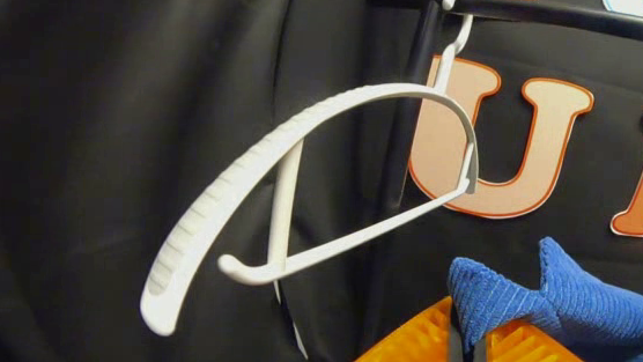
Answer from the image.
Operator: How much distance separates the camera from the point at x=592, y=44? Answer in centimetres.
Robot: Around 49.8 centimetres.
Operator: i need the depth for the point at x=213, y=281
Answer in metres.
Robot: Around 0.672 metres.
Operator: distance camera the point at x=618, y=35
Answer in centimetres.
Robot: Around 15.0 centimetres.
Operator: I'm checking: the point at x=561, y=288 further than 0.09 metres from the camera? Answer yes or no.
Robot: Yes.
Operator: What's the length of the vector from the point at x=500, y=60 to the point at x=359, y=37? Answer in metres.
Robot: Around 0.293 metres.
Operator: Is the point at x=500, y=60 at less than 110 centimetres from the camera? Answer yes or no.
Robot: Yes.
